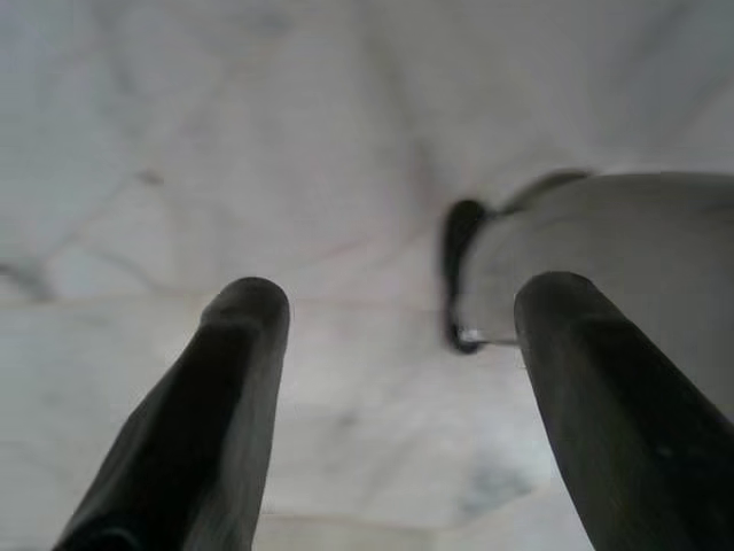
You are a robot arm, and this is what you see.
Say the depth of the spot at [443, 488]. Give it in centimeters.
60.6cm.
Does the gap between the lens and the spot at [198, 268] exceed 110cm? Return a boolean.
False
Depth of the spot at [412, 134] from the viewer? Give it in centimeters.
54.9cm from the camera.
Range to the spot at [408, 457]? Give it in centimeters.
It's about 60.3cm away.
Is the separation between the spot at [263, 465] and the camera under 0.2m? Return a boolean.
True
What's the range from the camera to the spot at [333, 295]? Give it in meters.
About 0.576m from the camera.
